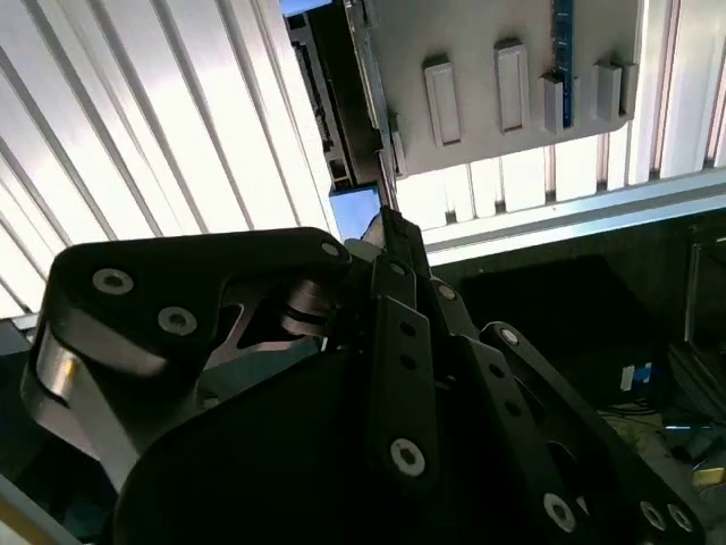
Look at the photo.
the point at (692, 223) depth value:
1186 mm.
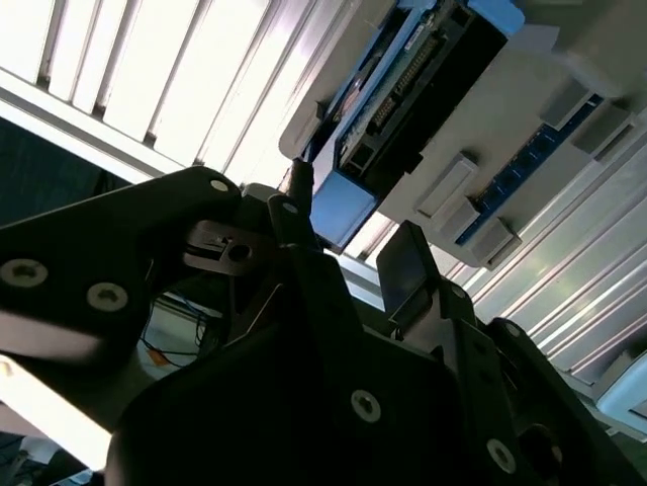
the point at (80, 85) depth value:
286 mm.
